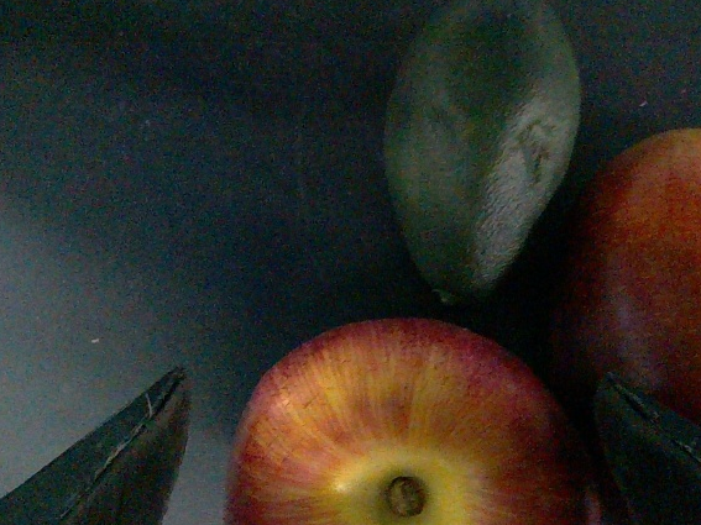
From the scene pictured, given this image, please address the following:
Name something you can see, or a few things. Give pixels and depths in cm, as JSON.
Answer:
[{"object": "red-orange mango", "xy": [667, 261], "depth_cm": 11.5}, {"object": "dark green avocado", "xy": [482, 137], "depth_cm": 12.4}]

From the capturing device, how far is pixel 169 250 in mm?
162

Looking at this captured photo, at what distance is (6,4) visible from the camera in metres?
0.189

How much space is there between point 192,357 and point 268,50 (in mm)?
115

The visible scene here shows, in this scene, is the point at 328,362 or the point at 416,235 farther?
the point at 416,235

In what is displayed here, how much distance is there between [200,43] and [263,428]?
151 millimetres

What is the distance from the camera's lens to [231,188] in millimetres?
168

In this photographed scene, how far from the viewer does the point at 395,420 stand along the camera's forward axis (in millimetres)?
87

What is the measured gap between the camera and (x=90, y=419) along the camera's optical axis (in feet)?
0.484

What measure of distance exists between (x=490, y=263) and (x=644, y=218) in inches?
1.55

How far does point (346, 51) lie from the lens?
0.185 meters

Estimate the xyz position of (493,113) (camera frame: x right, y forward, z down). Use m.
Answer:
(0.036, 0.124, -0.037)

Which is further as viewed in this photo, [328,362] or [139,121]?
[139,121]

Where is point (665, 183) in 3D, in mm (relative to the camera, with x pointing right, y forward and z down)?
(81, 126, -20)

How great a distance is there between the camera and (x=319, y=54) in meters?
0.184

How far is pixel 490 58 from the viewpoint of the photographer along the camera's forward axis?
0.419 feet

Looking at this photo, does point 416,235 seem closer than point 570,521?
No

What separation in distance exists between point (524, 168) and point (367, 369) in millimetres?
69
